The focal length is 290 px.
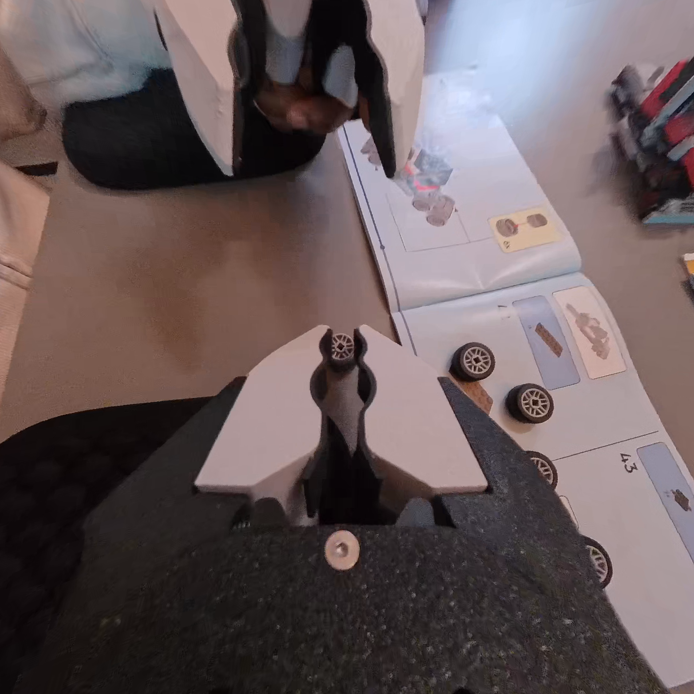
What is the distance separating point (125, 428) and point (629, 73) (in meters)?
0.411

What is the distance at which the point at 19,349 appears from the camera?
0.569 feet

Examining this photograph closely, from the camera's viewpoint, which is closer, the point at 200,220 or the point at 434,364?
the point at 434,364

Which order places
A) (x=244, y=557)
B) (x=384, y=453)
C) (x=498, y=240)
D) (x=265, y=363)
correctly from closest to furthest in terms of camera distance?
(x=244, y=557), (x=384, y=453), (x=265, y=363), (x=498, y=240)

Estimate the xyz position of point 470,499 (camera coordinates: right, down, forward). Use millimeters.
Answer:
(26, 33, 62)

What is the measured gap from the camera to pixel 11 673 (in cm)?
11.2

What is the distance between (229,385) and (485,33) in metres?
0.368

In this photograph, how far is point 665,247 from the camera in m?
0.194

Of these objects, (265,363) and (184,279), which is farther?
(184,279)

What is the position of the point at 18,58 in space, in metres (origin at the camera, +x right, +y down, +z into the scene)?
(-0.208, -0.182, 0.186)

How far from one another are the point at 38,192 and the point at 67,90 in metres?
0.071

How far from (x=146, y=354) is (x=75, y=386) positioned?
0.041 m

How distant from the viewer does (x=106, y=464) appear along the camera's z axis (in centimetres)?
13.6

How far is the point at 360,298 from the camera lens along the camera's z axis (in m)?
0.184

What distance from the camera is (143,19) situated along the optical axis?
17.6cm

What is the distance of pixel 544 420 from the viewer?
0.151 metres

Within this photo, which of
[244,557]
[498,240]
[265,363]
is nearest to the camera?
[244,557]

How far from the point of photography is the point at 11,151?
0.227m

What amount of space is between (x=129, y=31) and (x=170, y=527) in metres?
0.275

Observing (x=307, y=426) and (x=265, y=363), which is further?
(x=265, y=363)

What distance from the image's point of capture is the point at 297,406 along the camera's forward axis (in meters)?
0.084

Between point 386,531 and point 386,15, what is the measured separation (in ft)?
0.525

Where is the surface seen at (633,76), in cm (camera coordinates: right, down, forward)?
(21.3, -20.1, 21.8)
